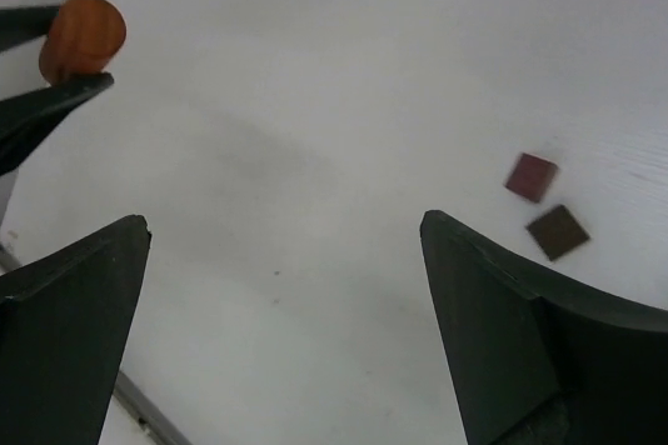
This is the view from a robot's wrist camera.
the dark brown cube at (558, 234) fingertip range:
26.4 cm
